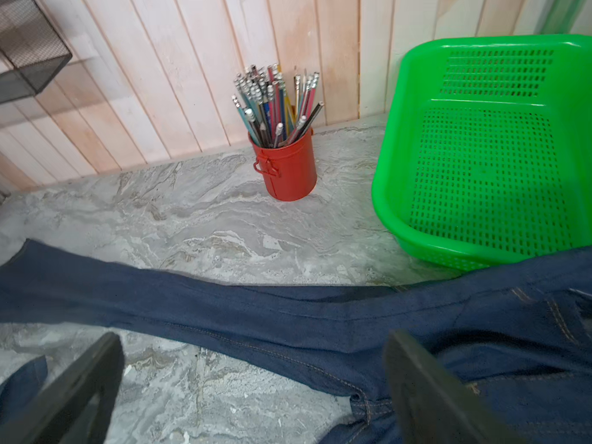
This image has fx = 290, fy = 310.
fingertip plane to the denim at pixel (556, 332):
11 centimetres.
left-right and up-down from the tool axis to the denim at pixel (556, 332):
Right by 27 centimetres and down by 14 centimetres.
